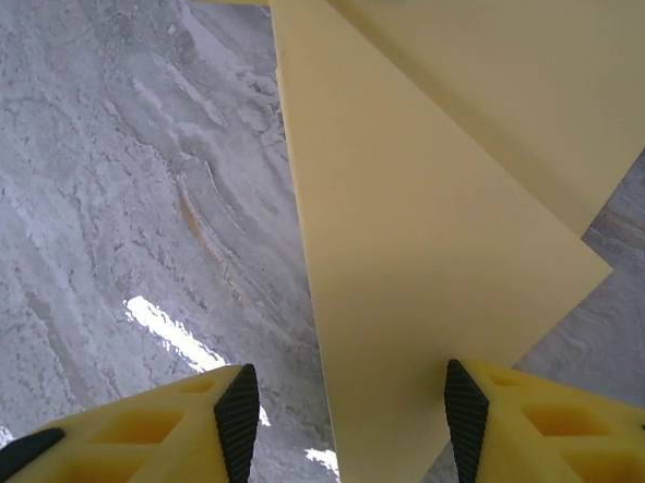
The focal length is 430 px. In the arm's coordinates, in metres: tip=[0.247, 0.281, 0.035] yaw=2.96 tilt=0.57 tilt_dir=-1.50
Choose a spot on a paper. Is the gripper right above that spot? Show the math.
Paper: at (439, 264)
Spot straight below the gripper: (363, 363)
Offset right in the image: about 0.021 m
Offset up in the image: about 0.025 m
Image right, in the arm's axes = (cos(yaw), sin(yaw)) = (cos(2.96), sin(2.96)) = (-0.984, 0.181)
Image up, in the arm's axes = (-sin(yaw), cos(yaw)) = (-0.181, -0.984)
Move = offset right * image right + offset up * image up = 0.021 * (-0.984, 0.181) + 0.025 * (-0.181, -0.984) = (-0.025, -0.021) m
Goal = tip + move = (0.247, 0.281) + (-0.025, -0.021) = (0.222, 0.260) m
Distance to move = sqrt((-0.025)^2 + (-0.021)^2) = 0.033 m
Lined up (within 0.02 m)? 0.033 >= 0.02, so no
